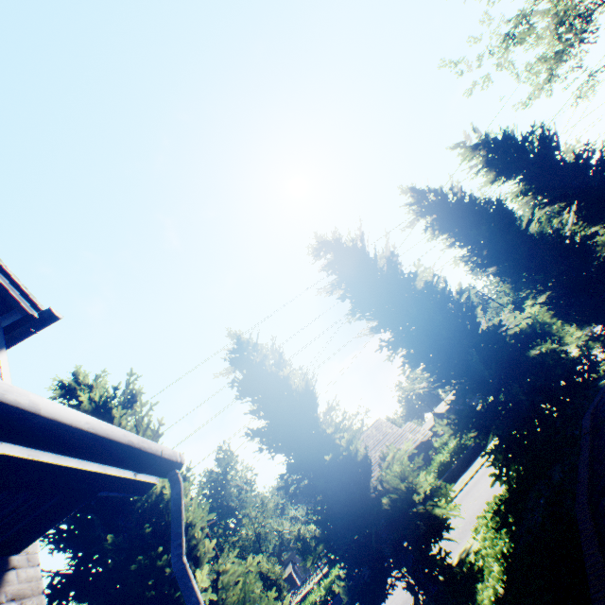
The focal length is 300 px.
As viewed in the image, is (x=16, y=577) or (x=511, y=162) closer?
(x=16, y=577)

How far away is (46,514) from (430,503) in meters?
7.49

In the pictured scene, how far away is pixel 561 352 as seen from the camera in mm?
8914

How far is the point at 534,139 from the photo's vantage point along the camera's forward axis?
611 inches

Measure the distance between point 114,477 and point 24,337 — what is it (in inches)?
150

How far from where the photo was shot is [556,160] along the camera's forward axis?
1419cm

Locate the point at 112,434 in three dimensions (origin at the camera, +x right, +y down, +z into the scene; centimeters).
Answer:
(-134, 93, 214)

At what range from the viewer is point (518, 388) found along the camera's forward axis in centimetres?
750

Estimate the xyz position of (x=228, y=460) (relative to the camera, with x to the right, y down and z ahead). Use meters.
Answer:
(-19.06, 40.66, 77.69)

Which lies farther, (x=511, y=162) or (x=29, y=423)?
(x=511, y=162)

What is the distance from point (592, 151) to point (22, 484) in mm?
21248

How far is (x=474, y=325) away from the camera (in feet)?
33.0

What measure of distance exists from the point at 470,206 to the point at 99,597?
679 inches

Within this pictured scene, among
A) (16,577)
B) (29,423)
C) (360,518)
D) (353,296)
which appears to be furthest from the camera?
(353,296)

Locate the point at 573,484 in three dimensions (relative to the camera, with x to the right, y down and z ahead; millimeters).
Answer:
(3851, 2587, 4301)

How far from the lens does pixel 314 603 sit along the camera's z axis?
1998 cm

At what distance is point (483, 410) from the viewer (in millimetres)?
9305

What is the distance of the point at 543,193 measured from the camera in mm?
15289

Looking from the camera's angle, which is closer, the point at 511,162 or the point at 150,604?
the point at 150,604

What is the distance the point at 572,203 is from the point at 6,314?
20097 mm

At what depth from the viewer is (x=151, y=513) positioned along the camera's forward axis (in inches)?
319

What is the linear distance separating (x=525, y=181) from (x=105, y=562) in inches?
834

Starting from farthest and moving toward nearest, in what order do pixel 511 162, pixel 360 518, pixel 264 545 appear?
pixel 264 545, pixel 511 162, pixel 360 518
